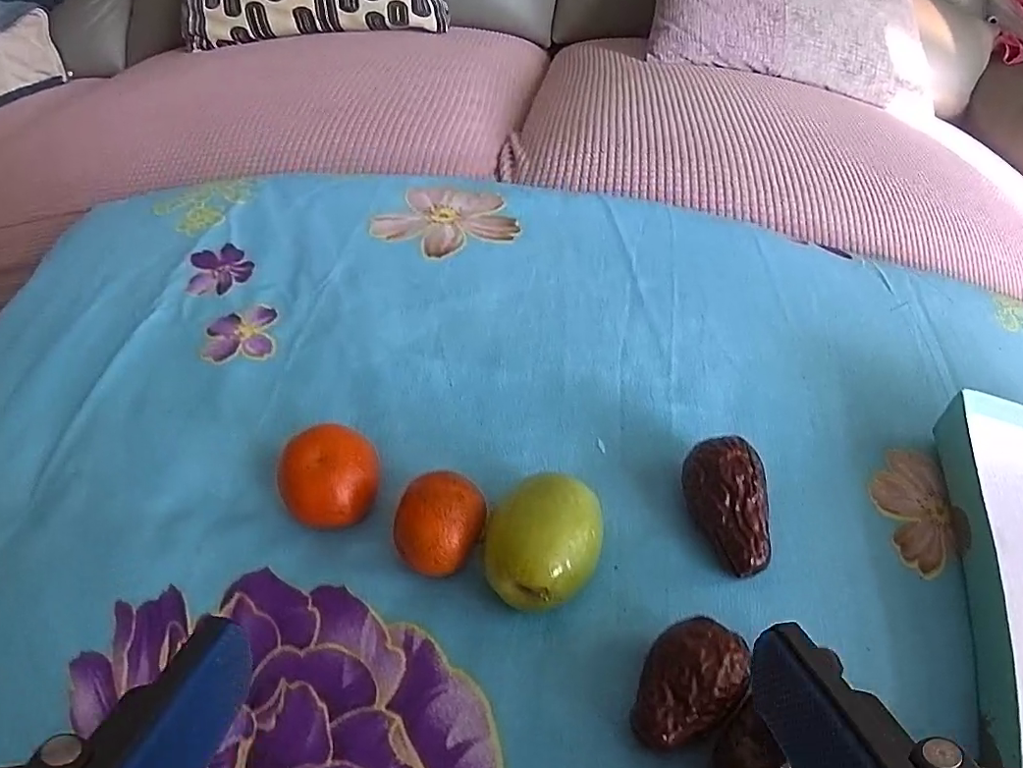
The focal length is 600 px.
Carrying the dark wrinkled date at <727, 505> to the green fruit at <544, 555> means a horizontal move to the left in the frame.
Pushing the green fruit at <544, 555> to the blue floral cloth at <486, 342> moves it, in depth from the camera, farther
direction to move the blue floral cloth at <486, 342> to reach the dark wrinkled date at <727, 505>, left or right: right
